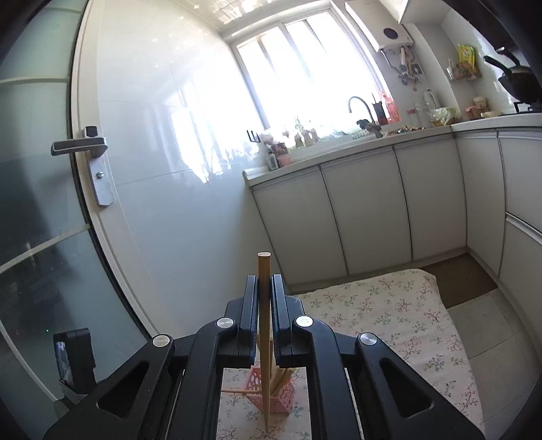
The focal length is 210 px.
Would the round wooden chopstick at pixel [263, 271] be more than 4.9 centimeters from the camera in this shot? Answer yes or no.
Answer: Yes.
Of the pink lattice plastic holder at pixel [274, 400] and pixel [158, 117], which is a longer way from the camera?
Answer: Pixel [158, 117].
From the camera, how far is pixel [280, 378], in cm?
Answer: 24.5 centimeters.
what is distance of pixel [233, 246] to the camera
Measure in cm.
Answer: 90.0 centimeters.
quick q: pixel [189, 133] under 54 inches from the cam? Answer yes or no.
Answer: Yes.
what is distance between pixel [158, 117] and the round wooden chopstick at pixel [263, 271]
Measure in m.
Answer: 0.772 meters.
